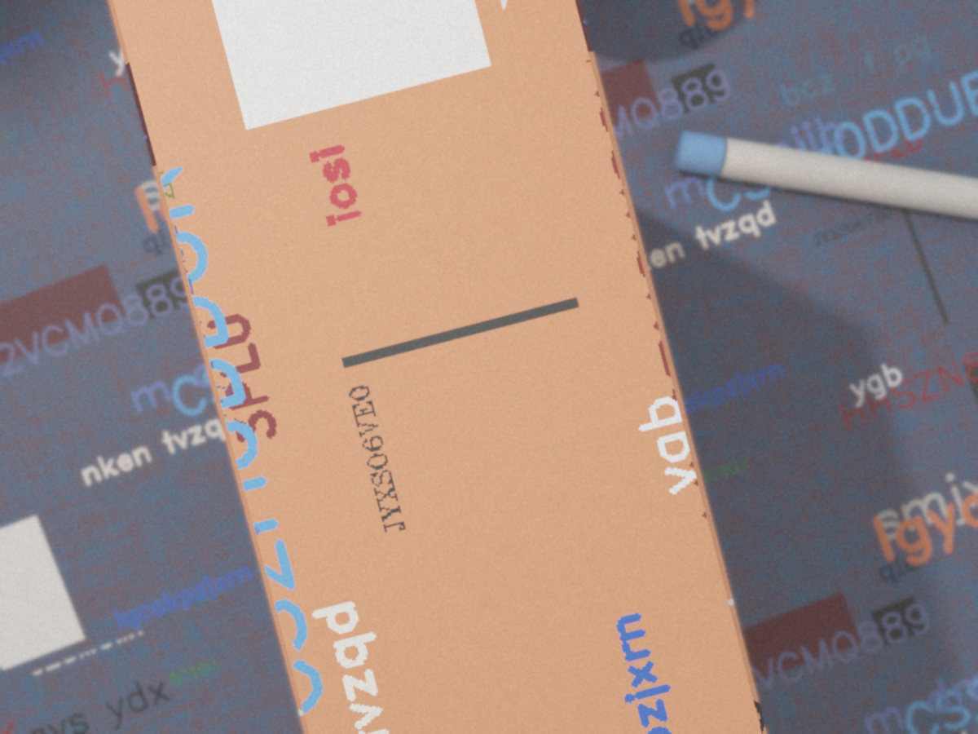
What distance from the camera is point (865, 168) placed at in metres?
0.356

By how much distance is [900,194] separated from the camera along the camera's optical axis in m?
0.357

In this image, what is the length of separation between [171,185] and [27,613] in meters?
0.267

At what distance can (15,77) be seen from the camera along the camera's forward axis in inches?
14.43

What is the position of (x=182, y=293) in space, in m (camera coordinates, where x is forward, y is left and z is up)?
(0.369, 0.097, 0.023)

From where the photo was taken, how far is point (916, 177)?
0.356m

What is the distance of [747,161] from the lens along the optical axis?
1.166ft

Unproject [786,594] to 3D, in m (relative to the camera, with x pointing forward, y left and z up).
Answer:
(0.372, -0.095, -0.073)

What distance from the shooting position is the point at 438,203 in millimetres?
149

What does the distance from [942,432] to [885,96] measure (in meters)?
0.108

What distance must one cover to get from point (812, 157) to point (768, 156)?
0.045 ft

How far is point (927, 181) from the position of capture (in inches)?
14.01

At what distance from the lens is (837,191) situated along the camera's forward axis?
359 mm

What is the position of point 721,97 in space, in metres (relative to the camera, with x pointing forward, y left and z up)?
(0.367, -0.073, 0.085)

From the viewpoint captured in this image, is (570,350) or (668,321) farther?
(668,321)

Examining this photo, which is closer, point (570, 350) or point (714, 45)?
point (570, 350)

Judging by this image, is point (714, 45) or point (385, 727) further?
point (714, 45)

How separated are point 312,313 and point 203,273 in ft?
0.049

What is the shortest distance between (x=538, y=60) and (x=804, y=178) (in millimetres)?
227

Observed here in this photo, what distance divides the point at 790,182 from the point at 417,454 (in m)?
0.241

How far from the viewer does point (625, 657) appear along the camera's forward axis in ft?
0.496
